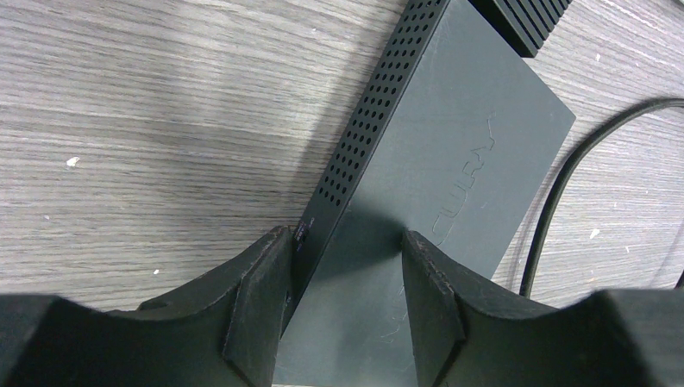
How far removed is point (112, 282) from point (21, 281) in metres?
0.024

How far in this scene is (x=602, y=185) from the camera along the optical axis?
0.257 metres

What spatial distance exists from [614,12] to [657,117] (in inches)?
4.24

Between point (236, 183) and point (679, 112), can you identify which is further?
point (679, 112)

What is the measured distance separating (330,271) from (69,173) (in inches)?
3.49

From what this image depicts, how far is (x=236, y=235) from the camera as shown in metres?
0.143

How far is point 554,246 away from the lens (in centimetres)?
25.2

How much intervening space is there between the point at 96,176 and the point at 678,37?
346 millimetres

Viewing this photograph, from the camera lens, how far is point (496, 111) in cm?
15.0

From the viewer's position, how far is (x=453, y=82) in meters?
0.136

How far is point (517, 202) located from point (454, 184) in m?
0.044

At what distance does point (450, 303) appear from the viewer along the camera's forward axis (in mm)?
75

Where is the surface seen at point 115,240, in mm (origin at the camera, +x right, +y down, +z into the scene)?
(-75, 15, 124)

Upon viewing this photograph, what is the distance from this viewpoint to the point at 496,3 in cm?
13.2

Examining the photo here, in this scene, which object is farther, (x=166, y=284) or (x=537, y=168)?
(x=537, y=168)

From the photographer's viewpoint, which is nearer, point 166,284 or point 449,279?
point 449,279

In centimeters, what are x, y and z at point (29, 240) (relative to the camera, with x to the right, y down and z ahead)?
(-9.3, 1.4, 11.3)

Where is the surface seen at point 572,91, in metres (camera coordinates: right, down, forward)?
(0.133, -0.059, 0.210)

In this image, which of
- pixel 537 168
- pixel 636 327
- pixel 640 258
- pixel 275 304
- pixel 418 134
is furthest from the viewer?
pixel 640 258

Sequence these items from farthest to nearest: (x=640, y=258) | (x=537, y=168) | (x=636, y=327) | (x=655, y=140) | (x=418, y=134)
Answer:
(x=640, y=258)
(x=655, y=140)
(x=537, y=168)
(x=418, y=134)
(x=636, y=327)

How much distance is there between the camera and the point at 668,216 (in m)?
0.327

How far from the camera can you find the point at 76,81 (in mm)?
106

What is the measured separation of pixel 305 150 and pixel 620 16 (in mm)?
206
